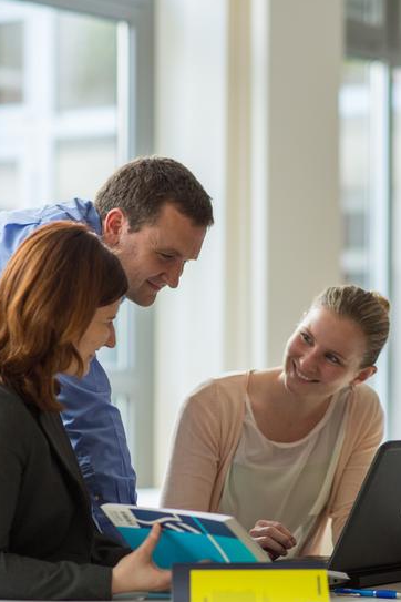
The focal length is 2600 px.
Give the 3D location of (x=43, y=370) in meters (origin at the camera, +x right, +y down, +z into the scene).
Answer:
(-0.22, 0.10, 3.71)

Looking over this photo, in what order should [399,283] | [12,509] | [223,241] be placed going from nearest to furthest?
[12,509] → [223,241] → [399,283]

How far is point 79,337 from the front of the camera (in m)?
3.70

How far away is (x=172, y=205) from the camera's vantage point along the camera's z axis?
475cm

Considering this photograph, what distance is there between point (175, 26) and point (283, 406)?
13.4 feet

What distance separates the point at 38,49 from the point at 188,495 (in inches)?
162

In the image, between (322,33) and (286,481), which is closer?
(286,481)

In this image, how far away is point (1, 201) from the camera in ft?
28.3

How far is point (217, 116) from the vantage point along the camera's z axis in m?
8.80

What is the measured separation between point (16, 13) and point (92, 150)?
0.75 m

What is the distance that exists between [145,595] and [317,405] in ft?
4.96

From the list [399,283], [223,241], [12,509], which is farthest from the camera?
[399,283]

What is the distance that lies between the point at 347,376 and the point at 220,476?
316 mm

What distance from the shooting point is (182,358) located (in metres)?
9.04

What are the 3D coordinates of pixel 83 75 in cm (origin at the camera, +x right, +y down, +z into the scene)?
(-41, -78, 910)

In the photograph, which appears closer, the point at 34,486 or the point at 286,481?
the point at 34,486

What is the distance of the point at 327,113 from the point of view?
30.4 ft

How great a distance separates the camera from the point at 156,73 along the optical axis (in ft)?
30.3

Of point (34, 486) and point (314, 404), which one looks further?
point (314, 404)

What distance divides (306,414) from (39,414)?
1.55m

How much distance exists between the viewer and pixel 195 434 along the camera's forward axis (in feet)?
16.4

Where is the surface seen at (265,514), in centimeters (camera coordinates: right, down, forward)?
(13, 42, 512)

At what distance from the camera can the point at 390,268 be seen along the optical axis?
1132 cm
